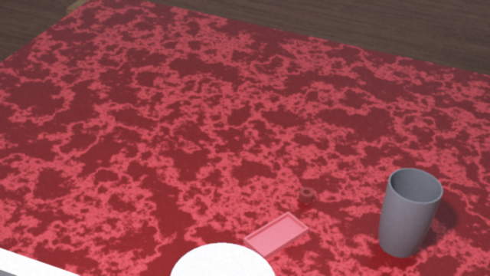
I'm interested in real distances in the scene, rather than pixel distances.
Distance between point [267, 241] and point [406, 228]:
221 millimetres
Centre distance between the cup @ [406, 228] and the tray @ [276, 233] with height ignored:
203 millimetres
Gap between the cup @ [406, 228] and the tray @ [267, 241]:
114 millimetres
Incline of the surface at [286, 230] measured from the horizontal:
0 degrees
